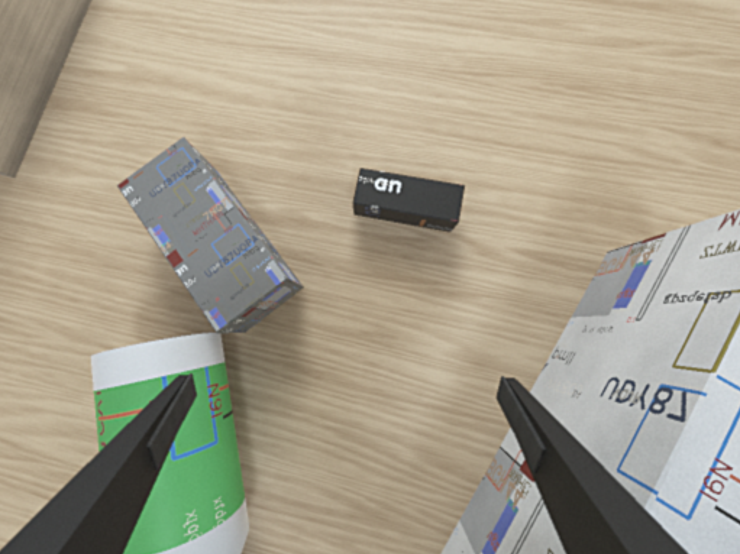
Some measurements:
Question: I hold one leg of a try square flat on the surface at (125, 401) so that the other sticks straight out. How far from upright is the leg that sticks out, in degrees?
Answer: about 2°

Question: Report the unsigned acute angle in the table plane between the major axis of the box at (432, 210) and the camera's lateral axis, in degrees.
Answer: about 11°

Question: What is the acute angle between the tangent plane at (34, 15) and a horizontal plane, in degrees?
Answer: about 90°

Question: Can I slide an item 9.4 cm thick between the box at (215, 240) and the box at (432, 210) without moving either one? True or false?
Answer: false

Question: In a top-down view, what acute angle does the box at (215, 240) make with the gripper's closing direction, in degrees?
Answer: about 52°

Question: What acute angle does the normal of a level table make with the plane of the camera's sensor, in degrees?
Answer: about 82°

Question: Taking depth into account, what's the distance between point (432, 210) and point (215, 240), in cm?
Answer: about 11.0 cm

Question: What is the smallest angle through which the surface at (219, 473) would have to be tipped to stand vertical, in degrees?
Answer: about 23°

